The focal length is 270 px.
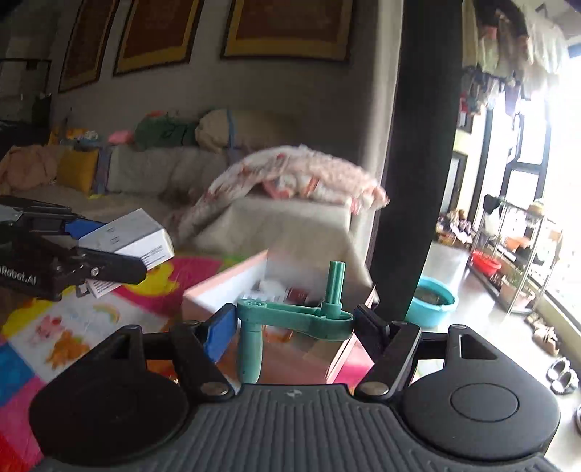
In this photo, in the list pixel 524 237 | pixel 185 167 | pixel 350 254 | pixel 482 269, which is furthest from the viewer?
pixel 482 269

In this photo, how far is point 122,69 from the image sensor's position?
50.92 inches

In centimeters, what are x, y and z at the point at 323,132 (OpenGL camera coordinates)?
(13.2, 50.8, -114.6)

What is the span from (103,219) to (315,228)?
32.86 inches

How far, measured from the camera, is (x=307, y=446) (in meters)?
0.039

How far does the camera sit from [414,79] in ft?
2.558

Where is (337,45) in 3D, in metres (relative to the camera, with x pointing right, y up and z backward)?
(0.215, 0.982, -1.057)

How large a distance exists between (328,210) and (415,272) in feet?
2.330

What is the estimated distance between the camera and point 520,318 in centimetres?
141.5

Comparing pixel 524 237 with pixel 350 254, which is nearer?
pixel 350 254

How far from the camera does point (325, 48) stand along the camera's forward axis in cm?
107.8

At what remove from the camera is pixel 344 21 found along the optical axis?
999mm

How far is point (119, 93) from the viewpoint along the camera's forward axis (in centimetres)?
133.9

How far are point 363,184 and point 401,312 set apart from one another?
800mm

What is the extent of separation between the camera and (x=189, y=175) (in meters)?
1.181

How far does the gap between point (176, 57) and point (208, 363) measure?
1759 mm

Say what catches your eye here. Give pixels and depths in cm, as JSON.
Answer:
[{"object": "colourful mat", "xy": [73, 320], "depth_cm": 28.3}, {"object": "open pink box", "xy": [232, 287], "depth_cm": 40.0}]

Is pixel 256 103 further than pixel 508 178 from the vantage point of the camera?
No
